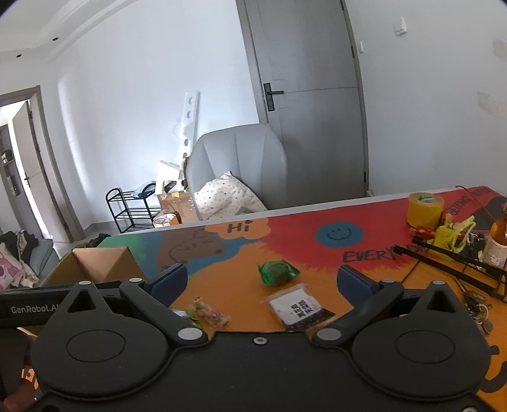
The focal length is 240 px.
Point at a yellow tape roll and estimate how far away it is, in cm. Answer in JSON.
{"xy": [425, 209], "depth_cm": 36.7}
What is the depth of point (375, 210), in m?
0.49
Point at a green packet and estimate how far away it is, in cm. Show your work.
Location: (278, 271)
Edges: (260, 274), (299, 271)
Apparent span = sqrt((299 - 260)**2 + (274 - 271)**2) = 39 px
True span ~ 5.9 cm
Depth = focal length * true span / apparent span = 240 * 5.9 / 39 = 36.3 cm
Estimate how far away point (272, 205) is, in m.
1.06
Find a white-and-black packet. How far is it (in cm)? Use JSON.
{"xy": [299, 309], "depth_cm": 26.4}
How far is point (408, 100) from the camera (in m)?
0.97
